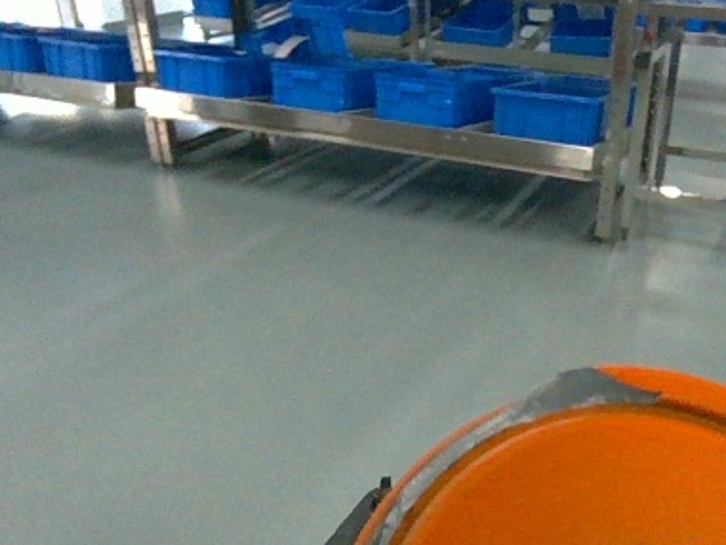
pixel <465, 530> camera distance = 8.0 centimeters
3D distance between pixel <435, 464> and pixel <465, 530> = 0.8 centimeters
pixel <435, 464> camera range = 8.2 centimeters
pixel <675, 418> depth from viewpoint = 7.4 centimeters
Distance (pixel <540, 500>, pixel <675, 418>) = 1.7 centimeters
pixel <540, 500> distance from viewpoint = 7.9 centimeters
